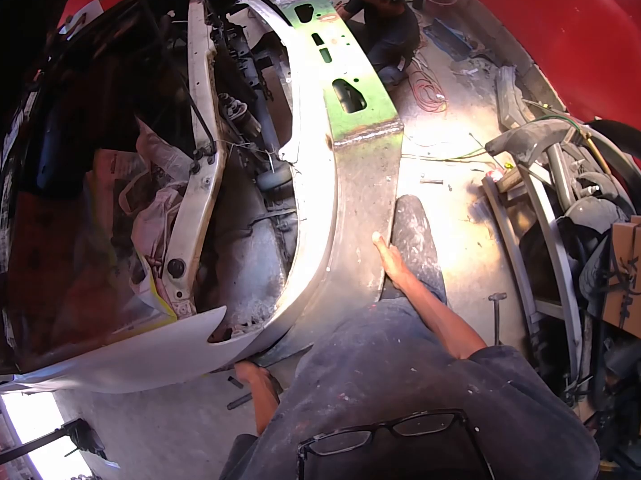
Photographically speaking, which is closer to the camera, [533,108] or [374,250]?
[374,250]

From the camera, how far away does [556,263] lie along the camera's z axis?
83.7cm

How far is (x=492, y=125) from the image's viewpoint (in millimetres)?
1464

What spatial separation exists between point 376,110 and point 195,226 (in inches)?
21.92

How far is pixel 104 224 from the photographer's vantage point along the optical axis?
0.51 metres

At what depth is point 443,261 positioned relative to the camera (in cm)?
150.1

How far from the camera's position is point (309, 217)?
65.0 centimetres

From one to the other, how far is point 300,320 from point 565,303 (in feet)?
3.61

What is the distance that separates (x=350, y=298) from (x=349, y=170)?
325 millimetres

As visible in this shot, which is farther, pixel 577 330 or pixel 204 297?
pixel 577 330

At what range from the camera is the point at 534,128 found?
750 mm

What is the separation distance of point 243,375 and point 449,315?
53.2cm

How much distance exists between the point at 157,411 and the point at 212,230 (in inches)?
69.21

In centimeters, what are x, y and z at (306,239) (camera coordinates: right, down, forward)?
(-3.3, -0.2, 64.9)

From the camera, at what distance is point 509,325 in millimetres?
1338

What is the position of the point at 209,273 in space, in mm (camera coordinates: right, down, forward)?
(-294, 83, 687)

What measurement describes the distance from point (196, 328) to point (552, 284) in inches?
73.88

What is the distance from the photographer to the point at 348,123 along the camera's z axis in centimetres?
71.5

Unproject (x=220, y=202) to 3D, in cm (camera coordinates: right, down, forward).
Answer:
(-25.4, -9.8, 66.4)

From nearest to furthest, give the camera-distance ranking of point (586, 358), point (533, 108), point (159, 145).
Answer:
point (159, 145), point (586, 358), point (533, 108)

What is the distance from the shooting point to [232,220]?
0.67 m

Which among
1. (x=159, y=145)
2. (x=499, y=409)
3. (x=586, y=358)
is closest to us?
(x=499, y=409)

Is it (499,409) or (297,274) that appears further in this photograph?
(297,274)
